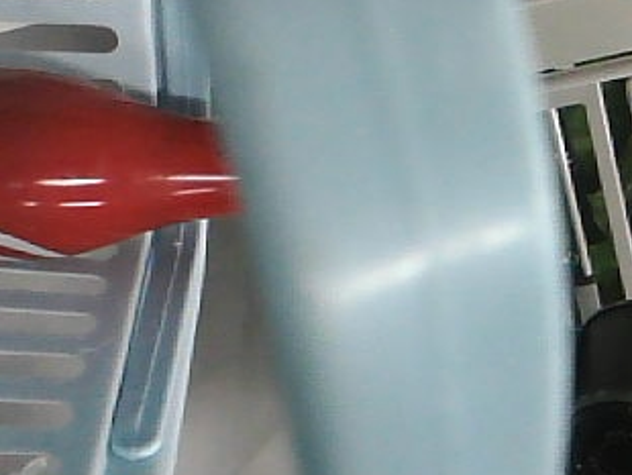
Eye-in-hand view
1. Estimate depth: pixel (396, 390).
Roughly 6 centimeters from the viewpoint.
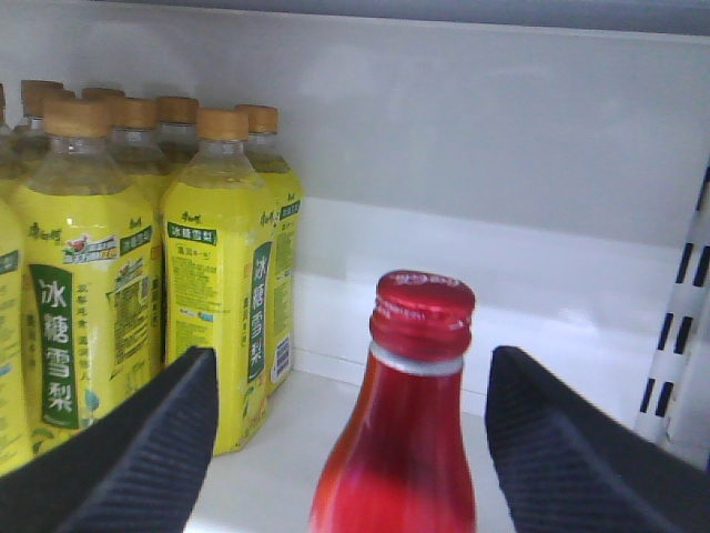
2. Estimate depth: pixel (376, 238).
Roughly 41 centimeters from the viewpoint.
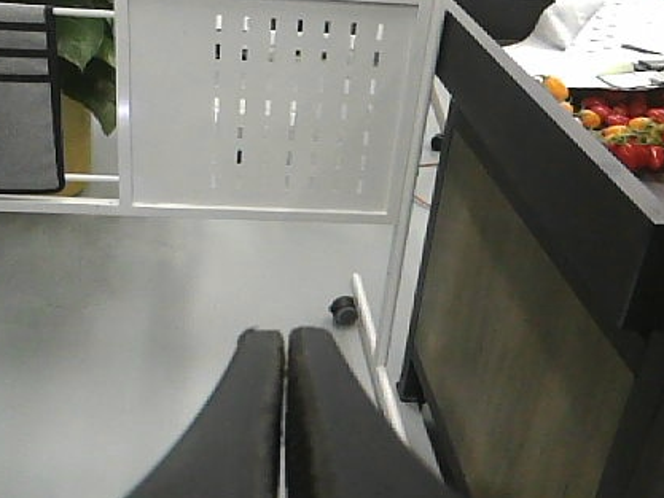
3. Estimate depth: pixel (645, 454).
Roughly 68 centimeters from the viewpoint.
